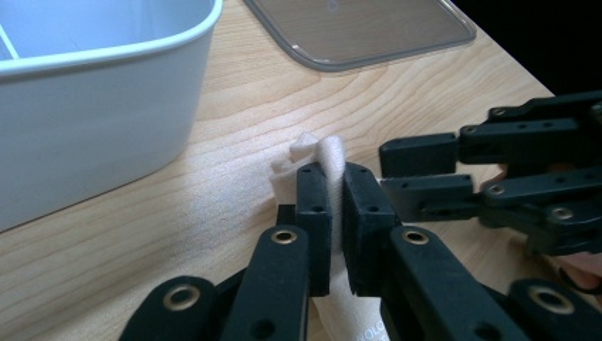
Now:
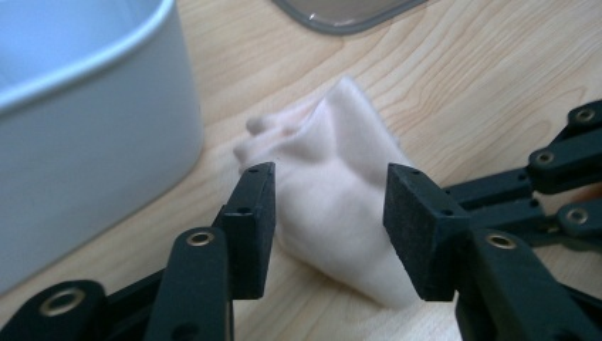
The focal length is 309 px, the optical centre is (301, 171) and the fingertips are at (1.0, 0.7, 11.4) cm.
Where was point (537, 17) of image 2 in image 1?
[465, 95]
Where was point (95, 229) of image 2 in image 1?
[69, 199]
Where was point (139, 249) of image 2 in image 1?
[110, 227]
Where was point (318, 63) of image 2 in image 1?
[297, 89]
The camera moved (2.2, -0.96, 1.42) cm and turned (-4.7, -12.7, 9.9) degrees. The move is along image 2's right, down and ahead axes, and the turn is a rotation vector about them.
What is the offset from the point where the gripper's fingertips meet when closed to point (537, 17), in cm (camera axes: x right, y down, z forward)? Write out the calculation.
Match in image 1: (465, 95)
Lens distortion: small
With the camera's turn undone = (465, 95) rotated by (4.7, 12.7, -9.9) degrees = (551, 13)
Disparity in x = 551 − 537 = 14 px
Pixels from centre = 551 − 301 = 250 px
Depth = (focal length × move right − pixels from centre × move ahead) ÷ disparity = (309 × 2.2 − 250 × 1.42) ÷ 14 = (679.8 − 355) ÷ 14 = 324.8 ÷ 14 = 23.2 cm
Right of the camera ≈ 17.9 cm
Down from the camera ≈ -11.6 cm
Offset = (right, down, depth) − fingertips = (17.9, -11.6, 23.2) − (1.0, 0.7, 11.4) = (16.9, -12.3, 11.8) cm
If I closed now, would that point be between the fingertips? no
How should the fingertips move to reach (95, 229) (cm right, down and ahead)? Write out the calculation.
Match in image 1: (69, 199)
Lens distortion: small
With the camera's turn undone = (69, 199) rotated by (4.7, 12.7, -9.9) degrees = (168, 201)
Disparity in x = 168 − 95 = 73 px
Pixels from centre = 168 − 301 = -133 px
Depth = (focal length × move right − pixels from centre × move ahead) ÷ disparity = (309 × 2.2 − (-133) × 1.42) ÷ 73 = (679.8 − (-188.86)) ÷ 73 = 868.66 ÷ 73 = 11.9 cm
Right of the camera = (x − centre x) × depth ÷ focal length = (95 − 301) × 11.9 ÷ 309 = -7.9 cm
Down from the camera = (y − centre y) × depth ÷ focal length = (229 − 171) × 11.9 ÷ 309 = 2.2 cm
Offset = (right, down, depth) − fingertips = (-7.9, 2.2, 11.9) − (1.0, 0.7, 11.4) = (-8.9, 1.5, 0.5) cm
If I closed now, would that point be between the fingertips? no
